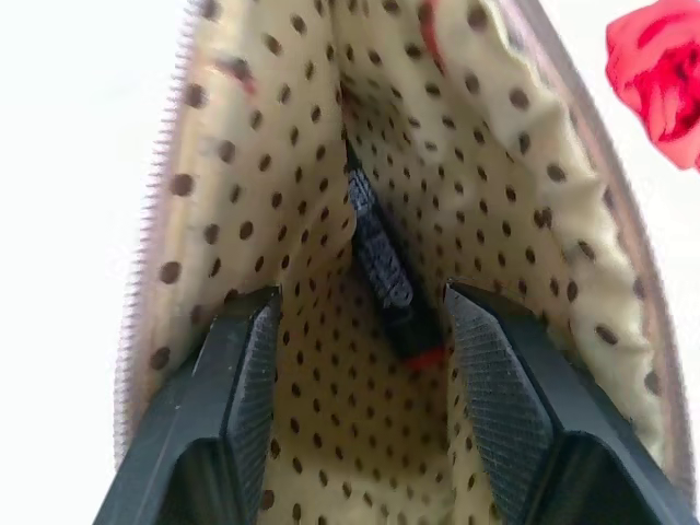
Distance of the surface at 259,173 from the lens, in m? 0.086 meters.
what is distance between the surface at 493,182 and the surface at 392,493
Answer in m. 0.098 meters.
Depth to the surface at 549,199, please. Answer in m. 0.070 meters.
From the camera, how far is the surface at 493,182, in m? 0.089 meters.
